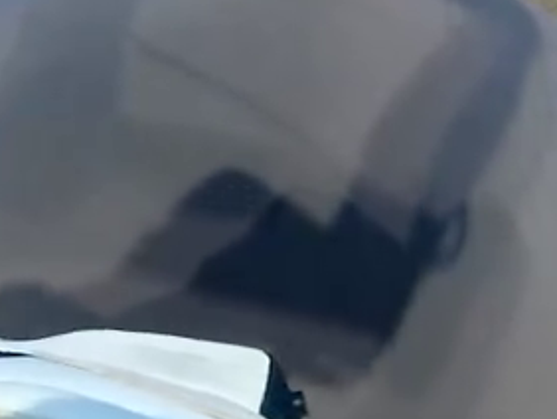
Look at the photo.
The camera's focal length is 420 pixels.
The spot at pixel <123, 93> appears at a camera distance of 32.5 centimeters.
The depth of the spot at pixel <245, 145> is 32.7 centimeters.
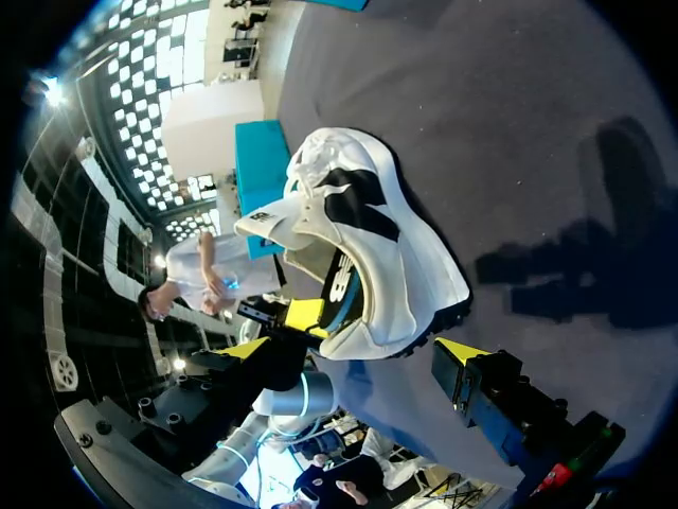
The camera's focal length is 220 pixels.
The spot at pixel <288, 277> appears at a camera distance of 90.2 centimeters.
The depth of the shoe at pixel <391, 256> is 16.6 centimeters.
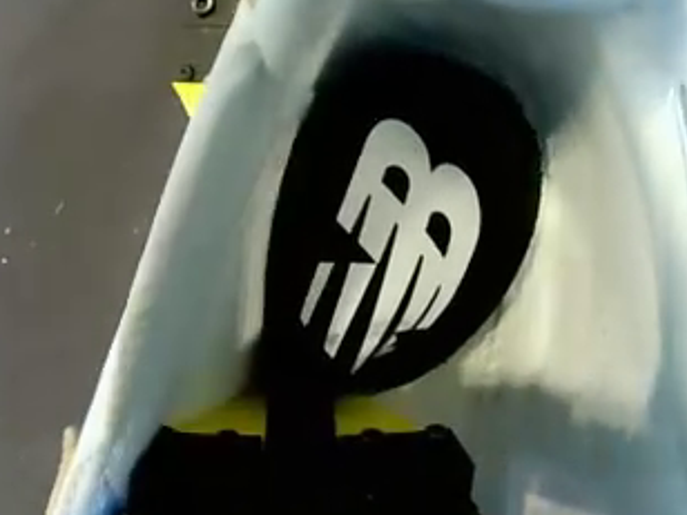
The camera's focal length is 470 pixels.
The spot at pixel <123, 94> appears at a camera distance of 14.2 centimeters.
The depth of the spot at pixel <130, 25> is 14.2 centimeters.
